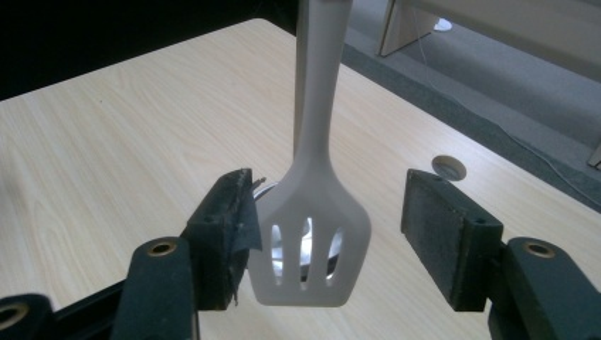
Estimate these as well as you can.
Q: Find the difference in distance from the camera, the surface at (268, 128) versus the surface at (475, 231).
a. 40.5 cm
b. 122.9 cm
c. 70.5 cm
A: a. 40.5 cm
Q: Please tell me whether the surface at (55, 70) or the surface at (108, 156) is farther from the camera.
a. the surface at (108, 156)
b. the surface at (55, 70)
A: b. the surface at (55, 70)
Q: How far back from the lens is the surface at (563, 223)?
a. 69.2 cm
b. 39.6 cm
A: b. 39.6 cm
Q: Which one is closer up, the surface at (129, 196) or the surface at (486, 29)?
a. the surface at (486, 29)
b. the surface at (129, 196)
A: b. the surface at (129, 196)
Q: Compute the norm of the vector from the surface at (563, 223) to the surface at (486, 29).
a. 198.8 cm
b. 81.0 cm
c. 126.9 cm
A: c. 126.9 cm
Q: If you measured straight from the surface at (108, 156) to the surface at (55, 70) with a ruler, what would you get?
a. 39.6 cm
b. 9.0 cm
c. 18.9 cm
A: a. 39.6 cm
